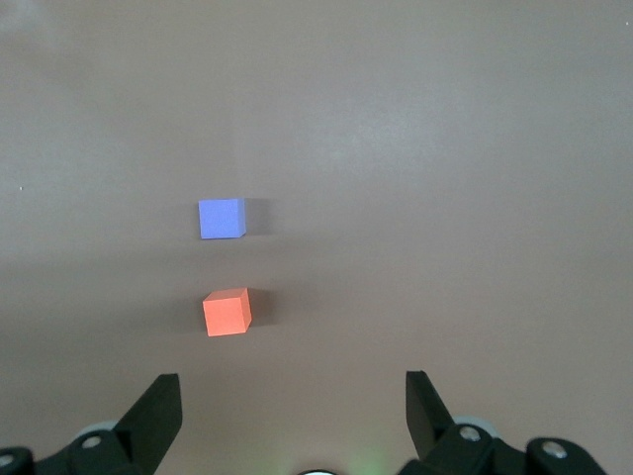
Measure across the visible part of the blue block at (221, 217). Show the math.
Physical span: about 6.0 cm
Edges: (221, 199), (223, 237)
Span in pixels = sqrt((223 - 221)^2 + (237 - 199)^2) = 38 px
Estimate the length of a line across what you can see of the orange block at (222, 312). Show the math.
Physical span: about 7.1 cm
Edges: (205, 315), (249, 309)
Span in pixels = sqrt((249 - 205)^2 + (315 - 309)^2) = 44 px
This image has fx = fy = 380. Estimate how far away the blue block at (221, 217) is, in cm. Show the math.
Distance from the camera = focal length * physical span / span in pixels = 380 * 6.0 / 38 = 60.0 cm
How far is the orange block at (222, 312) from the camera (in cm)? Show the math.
Distance from the camera = focal length * physical span / span in pixels = 380 * 7.1 / 44 = 61.3 cm
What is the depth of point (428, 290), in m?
0.675
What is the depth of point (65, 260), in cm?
67.3
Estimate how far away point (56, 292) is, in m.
0.682
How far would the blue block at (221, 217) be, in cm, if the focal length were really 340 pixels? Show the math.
Distance from the camera = focal length * physical span / span in pixels = 340 * 6.0 / 38 = 53.7 cm
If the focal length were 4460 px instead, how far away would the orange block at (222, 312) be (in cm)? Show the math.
Distance from the camera = focal length * physical span / span in pixels = 4460 * 7.1 / 44 = 719.7 cm
